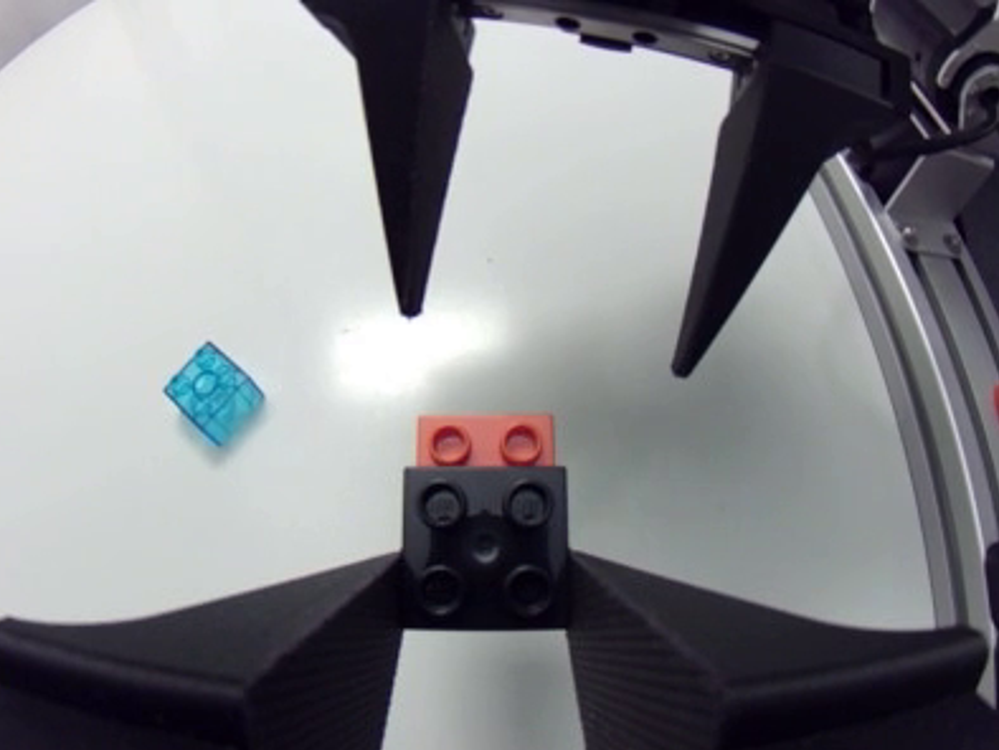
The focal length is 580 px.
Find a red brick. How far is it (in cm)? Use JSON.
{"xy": [485, 442], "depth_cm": 13.5}
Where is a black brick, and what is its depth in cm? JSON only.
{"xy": [488, 538], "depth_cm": 11.1}
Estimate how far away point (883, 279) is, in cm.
23.8
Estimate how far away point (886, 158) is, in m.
0.23
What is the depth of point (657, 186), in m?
0.29
